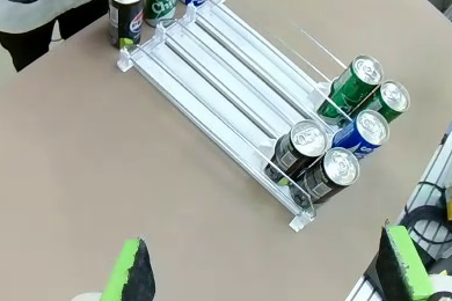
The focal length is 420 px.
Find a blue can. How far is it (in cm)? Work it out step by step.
Location: (367, 130)
Opposite edges: (350, 122), (374, 150)
Size in pixels = √((374 − 350)² + (150 − 122)²) = 37 px
True size ≈ 5.0 cm
Depth = focal length × true size / size in pixels = 420 × 5.0 / 37 = 56.8 cm
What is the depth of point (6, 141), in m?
0.546
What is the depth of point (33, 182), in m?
0.532
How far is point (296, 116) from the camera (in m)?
0.678
